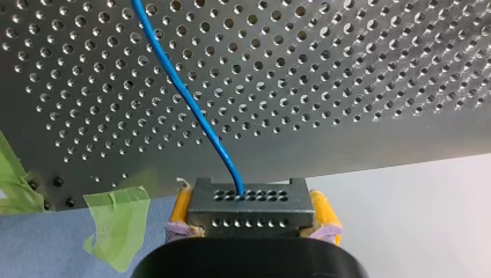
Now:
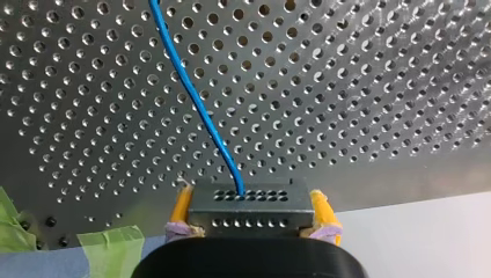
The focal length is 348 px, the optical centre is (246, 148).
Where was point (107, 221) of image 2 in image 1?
[113, 182]
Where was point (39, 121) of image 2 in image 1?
[46, 77]
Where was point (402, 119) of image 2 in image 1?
[406, 78]
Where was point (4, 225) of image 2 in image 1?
[11, 184]
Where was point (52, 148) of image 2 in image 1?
[59, 106]
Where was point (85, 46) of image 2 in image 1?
out of view
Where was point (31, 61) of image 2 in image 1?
[37, 15]
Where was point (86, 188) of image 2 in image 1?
[92, 147]
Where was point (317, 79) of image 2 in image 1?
[323, 35]
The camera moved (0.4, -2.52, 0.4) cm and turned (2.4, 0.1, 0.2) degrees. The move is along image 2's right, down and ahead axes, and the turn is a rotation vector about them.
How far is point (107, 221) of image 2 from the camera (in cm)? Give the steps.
In image 1: (113, 182)
Lens distortion: small
With the camera's turn undone = (113, 182) rotated by (-2.4, -0.1, -0.2) degrees = (112, 197)
Shift in y = 197 - 221 = -24 px
Pixels from centre = 197 - 148 = 49 px
Depth = (focal length * move down - pixels from centre * move ahead) / shift = (348 * (-2.52) - 49 * 0.4) / (-24) = (-876.96 - 19.6) / (-24) = -896.56 / (-24) = 37.4 cm
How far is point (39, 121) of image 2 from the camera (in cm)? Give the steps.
In image 1: (46, 77)
Lens distortion: small
With the camera's turn undone = (46, 77) rotated by (-2.4, -0.1, -0.2) degrees = (46, 93)
Shift in y = 93 - 121 = -28 px
Pixels from centre = 93 - 148 = -55 px
Depth = (focal length * move down - pixels from centre * move ahead) / shift = (348 * (-2.52) - (-55) * 0.4) / (-28) = (-876.96 - (-22)) / (-28) = -854.96 / (-28) = 30.5 cm
